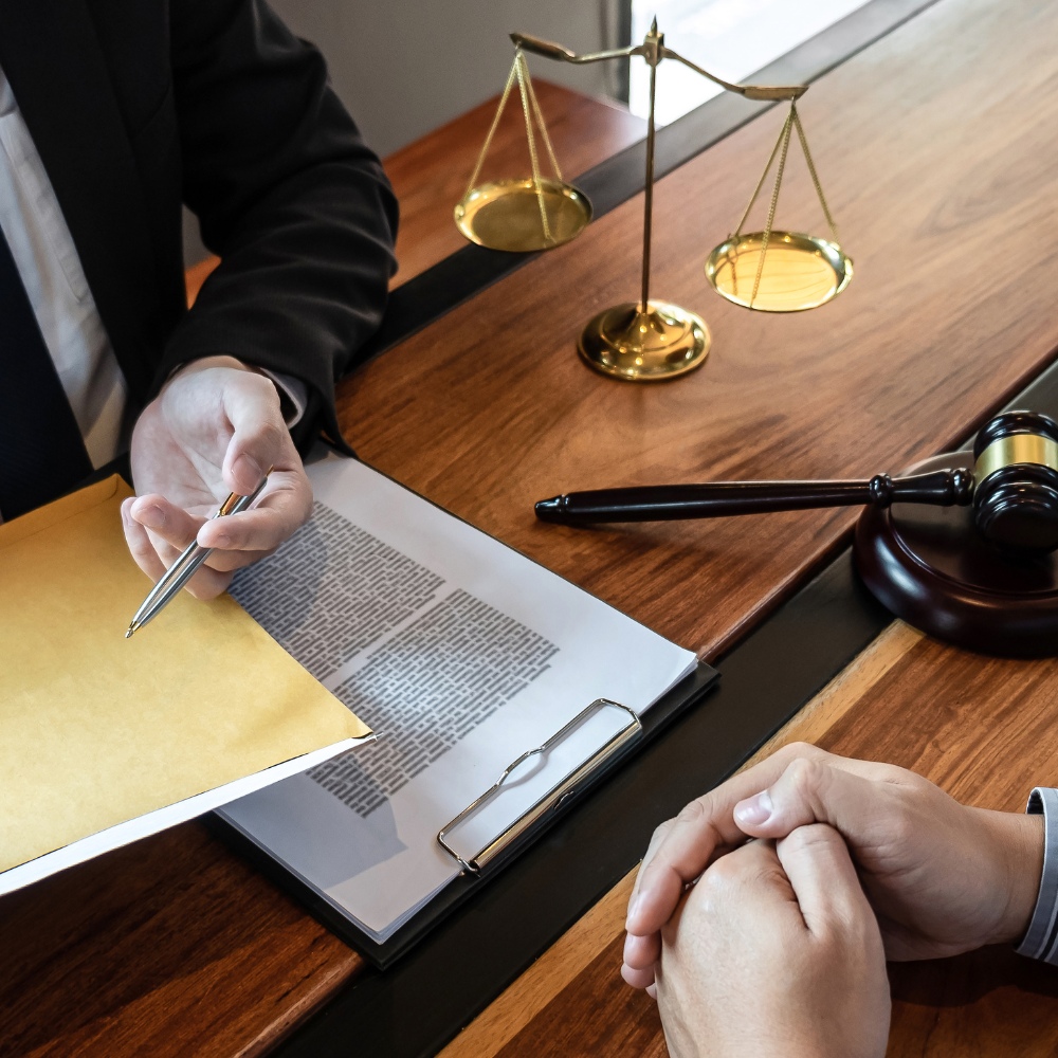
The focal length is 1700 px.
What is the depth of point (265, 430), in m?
0.89
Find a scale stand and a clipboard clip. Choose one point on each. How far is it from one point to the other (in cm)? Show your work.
Scale stand: pixel (729, 267), depth: about 103.1 cm
Clipboard clip: pixel (551, 794), depth: about 79.4 cm
Difference across the image: about 30.4 cm
Depth difference = 103.1 - 79.4 = 23.7 cm
Total distance = sqrt(difference across the image^2 + depth difference^2) = sqrt(30.4^2 + 23.7^2) = 38.5 cm
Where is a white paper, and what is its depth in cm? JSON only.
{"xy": [429, 687], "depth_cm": 84.8}
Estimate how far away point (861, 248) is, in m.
1.15
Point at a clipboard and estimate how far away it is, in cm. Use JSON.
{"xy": [504, 843], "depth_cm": 77.9}
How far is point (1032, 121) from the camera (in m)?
1.29
